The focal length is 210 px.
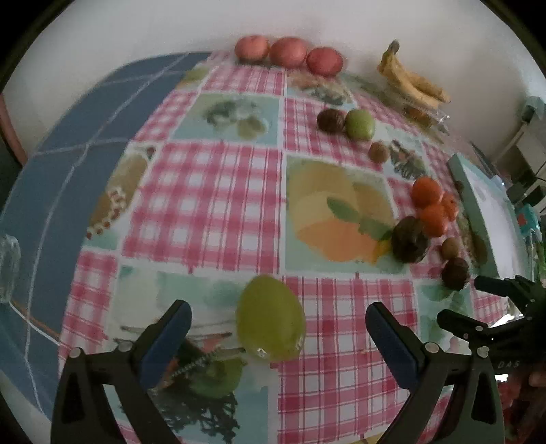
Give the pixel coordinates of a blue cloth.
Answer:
(85,130)

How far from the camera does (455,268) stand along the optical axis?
152 mm

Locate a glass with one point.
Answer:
[9,266]

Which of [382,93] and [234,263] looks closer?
[234,263]

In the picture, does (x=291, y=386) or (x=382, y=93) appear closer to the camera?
(x=291, y=386)

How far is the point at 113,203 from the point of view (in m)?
0.145

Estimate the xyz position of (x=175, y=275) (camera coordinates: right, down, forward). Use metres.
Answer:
(-0.070, 0.025, 0.133)

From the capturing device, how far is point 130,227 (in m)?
0.140

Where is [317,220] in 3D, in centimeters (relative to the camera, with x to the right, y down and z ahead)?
(3.5, -1.7, 17.2)

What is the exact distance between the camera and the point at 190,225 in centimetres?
15.1

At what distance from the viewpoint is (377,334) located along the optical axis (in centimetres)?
8.7

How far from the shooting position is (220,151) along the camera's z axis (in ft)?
0.616

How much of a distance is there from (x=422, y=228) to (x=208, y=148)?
21.3cm

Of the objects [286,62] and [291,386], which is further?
[286,62]

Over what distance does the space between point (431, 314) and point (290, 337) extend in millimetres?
151

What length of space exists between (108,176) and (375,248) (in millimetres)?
269

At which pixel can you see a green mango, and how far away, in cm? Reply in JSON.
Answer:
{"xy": [271, 319], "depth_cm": 10.3}

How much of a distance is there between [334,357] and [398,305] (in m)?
0.073

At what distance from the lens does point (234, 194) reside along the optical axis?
169 mm

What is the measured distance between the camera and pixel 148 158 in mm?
171
